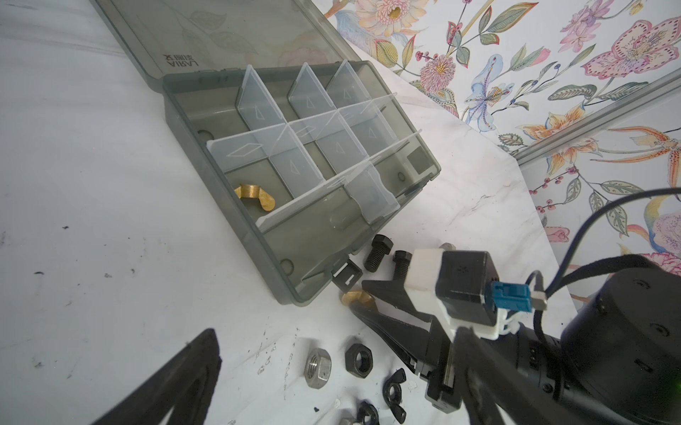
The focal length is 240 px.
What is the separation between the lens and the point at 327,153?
301 millimetres

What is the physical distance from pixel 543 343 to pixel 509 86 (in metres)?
0.65

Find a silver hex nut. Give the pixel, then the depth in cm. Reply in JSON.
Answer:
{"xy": [318, 367], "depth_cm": 19.0}

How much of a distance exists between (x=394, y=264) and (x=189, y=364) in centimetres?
26.1

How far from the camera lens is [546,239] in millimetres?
645

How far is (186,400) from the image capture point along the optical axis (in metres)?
0.08

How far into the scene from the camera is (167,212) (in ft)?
0.63

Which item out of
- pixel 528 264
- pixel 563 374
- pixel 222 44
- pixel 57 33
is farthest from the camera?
pixel 528 264

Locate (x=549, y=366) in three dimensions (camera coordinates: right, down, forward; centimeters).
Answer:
(15.0, 10.6, 16.9)

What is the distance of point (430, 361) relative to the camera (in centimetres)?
18.0

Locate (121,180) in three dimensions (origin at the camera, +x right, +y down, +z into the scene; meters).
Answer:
(-0.167, -0.018, 0.185)

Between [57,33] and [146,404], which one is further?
[57,33]

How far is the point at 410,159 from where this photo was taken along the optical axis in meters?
0.39

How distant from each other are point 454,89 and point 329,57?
0.40m

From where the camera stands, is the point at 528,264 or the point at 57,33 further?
the point at 528,264

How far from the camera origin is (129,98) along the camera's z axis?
0.21m

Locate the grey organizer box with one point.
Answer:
[258,265]

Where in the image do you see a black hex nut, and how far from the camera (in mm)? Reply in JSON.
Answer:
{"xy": [359, 358], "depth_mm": 231}

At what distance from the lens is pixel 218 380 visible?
0.564ft

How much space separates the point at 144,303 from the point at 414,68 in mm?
628
